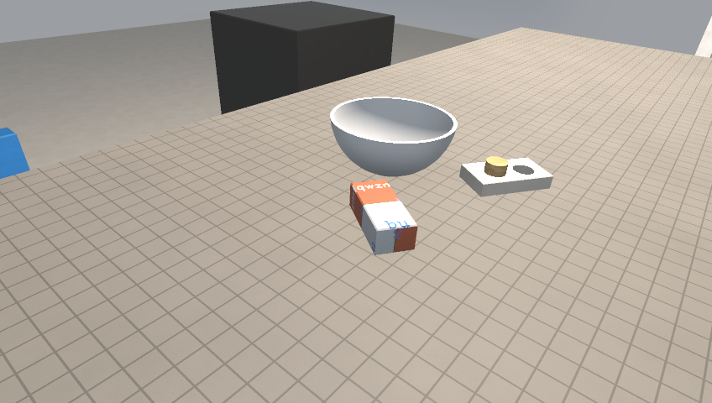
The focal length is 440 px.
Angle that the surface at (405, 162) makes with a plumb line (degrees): 25
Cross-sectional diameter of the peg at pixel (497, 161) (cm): 1.7
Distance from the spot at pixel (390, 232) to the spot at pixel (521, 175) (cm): 13.9
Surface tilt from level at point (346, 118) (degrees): 71
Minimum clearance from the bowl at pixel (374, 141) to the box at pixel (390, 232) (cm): 1.7
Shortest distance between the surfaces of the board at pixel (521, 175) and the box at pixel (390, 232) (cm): 7.4
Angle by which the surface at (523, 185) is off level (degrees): 90
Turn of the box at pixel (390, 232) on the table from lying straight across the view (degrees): 74
